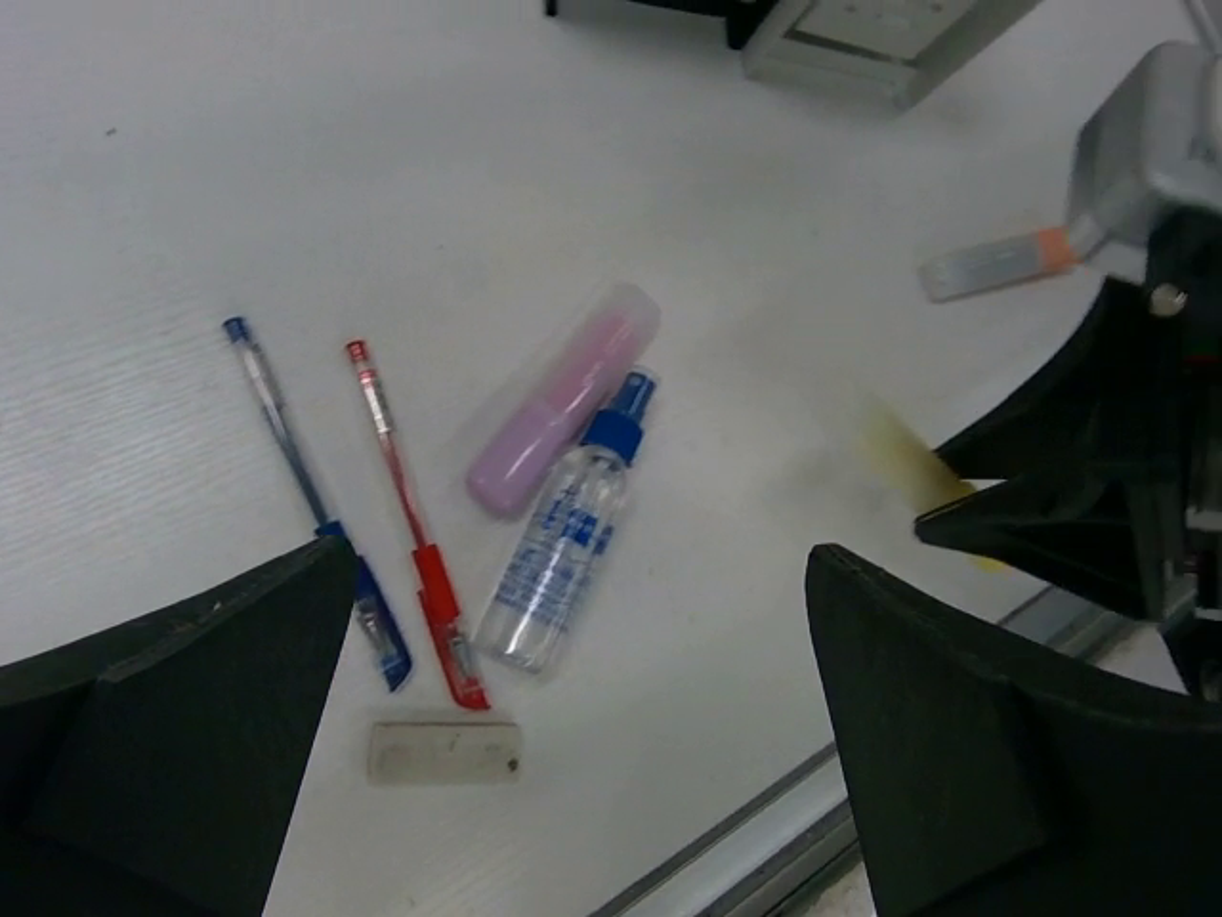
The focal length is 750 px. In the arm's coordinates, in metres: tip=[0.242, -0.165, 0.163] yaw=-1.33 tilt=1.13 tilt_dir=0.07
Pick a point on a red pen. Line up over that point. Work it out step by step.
Red pen: at (440, 602)
Where the gripper would land: (456, 590)
Gap right in the image ≈ -0.005 m
Gap up in the image ≈ -0.004 m
Image right, in the arm's axes = (cos(yaw), sin(yaw)) = (cos(-1.33), sin(-1.33)) = (0.238, -0.971)
Image up, in the arm's axes = (-sin(yaw), cos(yaw)) = (0.971, 0.238)
Move = gap right × image right + gap up × image up = -0.005 × (0.238, -0.971) + (-0.004) × (0.971, 0.238) = (-0.005, 0.004) m
New position = tip + move = (0.242, -0.165) + (-0.005, 0.004) = (0.237, -0.161) m
Length of the move = √((-0.005)² + 0.004²) = 0.006 m
Lined up to begin with (within 0.02 m)? 0.006 < 0.02, so yes
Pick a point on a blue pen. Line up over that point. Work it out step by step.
Blue pen: at (371, 610)
Where the gripper would land: (456, 590)
Gap right in the image ≈ -0.030 m
Gap up in the image ≈ -0.007 m
Image right, in the arm's axes = (cos(yaw), sin(yaw)) = (cos(-1.33), sin(-1.33)) = (0.238, -0.971)
Image up, in the arm's axes = (-sin(yaw), cos(yaw)) = (0.971, 0.238)
Move = gap right × image right + gap up × image up = -0.030 × (0.238, -0.971) + (-0.007) × (0.971, 0.238) = (-0.014, 0.027) m
New position = tip + move = (0.242, -0.165) + (-0.014, 0.027) = (0.228, -0.138) m
Length of the move = √((-0.014)² + 0.027²) = 0.030 m
Lined up to begin with (within 0.02 m)? 0.030 ≥ 0.02, so no
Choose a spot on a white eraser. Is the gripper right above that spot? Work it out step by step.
White eraser: at (409, 753)
Where the gripper would land: (456, 590)
Gap right in the image ≈ -0.014 m
Gap up in the image ≈ -0.057 m
Image right, in the arm's axes = (cos(yaw), sin(yaw)) = (cos(-1.33), sin(-1.33)) = (0.238, -0.971)
Image up, in the arm's axes = (-sin(yaw), cos(yaw)) = (0.971, 0.238)
Move = gap right × image right + gap up × image up = -0.014 × (0.238, -0.971) + (-0.057) × (0.971, 0.238) = (-0.059, 0.000) m
New position = tip + move = (0.242, -0.165) + (-0.059, 0.000) = (0.183, -0.165) m
Length of the move = √((-0.059)² + 0.000²) = 0.059 m
Lined up (within 0.02 m)? 0.059 ≥ 0.02, so no
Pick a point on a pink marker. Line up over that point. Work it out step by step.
Pink marker: at (604, 348)
Where the gripper would land: (456, 590)
Gap right in the image ≈ 0.056 m
Gap up in the image ≈ 0.102 m
Image right, in the arm's axes = (cos(yaw), sin(yaw)) = (cos(-1.33), sin(-1.33)) = (0.238, -0.971)
Image up, in the arm's axes = (-sin(yaw), cos(yaw)) = (0.971, 0.238)
Move = gap right × image right + gap up × image up = 0.056 × (0.238, -0.971) + 0.102 × (0.971, 0.238) = (0.112, -0.030) m
New position = tip + move = (0.242, -0.165) + (0.112, -0.030) = (0.354, -0.195) m
Length of the move = √(0.112² + (-0.030)²) = 0.116 m
Lined up to begin with (within 0.02 m)? 0.116 ≥ 0.02, so no
